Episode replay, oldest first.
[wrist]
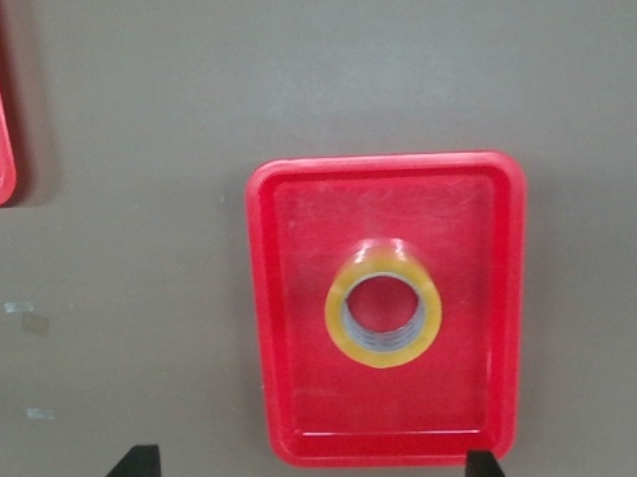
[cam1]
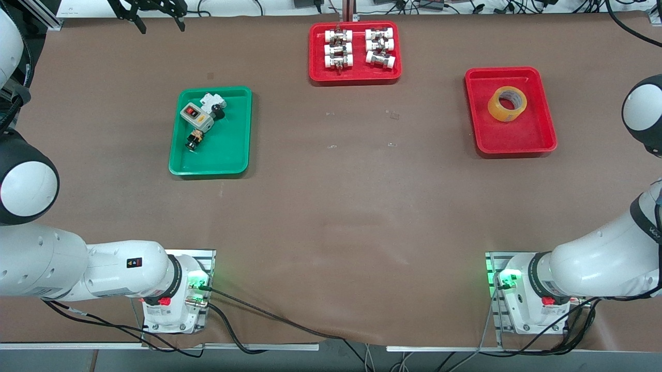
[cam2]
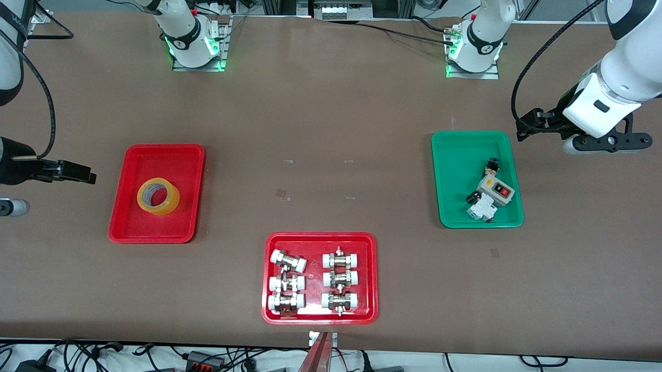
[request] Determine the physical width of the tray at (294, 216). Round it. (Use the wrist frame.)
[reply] Roughly 27 cm.
